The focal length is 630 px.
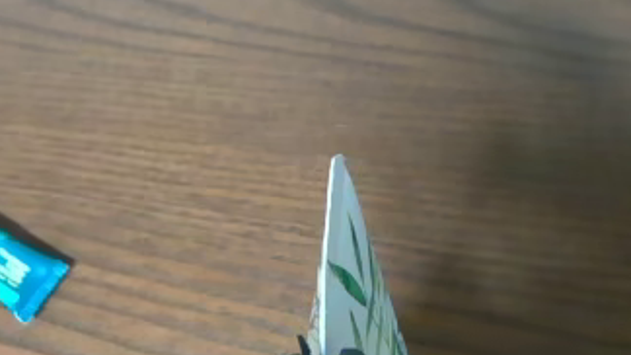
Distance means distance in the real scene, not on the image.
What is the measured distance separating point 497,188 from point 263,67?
14.5cm

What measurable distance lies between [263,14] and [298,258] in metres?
0.149

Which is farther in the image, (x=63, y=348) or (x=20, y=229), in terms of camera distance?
(x=20, y=229)

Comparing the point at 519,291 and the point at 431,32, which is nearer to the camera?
the point at 519,291

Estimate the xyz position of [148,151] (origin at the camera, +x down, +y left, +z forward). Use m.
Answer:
(-0.015, 0.092, 0.350)

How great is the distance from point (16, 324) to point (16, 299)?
0.016m

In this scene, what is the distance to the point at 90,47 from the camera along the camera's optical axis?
381 mm

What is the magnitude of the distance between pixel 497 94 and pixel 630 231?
95 mm

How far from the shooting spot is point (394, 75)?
0.347 metres

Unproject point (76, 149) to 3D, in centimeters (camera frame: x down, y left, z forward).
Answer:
(-1.6, 13.4, 35.7)

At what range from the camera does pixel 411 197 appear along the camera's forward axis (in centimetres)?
32.1

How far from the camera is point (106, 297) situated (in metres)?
0.323

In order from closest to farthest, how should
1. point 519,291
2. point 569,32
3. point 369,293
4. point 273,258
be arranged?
1. point 369,293
2. point 519,291
3. point 273,258
4. point 569,32

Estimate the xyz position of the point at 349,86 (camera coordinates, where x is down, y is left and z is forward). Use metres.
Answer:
(-0.050, -0.019, 0.348)

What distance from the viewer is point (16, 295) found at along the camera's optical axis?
1.045 ft

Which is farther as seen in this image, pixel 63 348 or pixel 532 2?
pixel 532 2

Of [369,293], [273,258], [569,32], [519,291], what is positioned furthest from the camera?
[569,32]

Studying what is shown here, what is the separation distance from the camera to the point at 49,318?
32.3 centimetres

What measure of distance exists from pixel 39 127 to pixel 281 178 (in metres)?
0.147

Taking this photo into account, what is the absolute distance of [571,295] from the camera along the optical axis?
11.54 inches

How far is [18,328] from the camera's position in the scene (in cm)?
32.3

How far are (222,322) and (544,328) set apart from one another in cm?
15.2

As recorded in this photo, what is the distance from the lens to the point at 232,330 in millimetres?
309
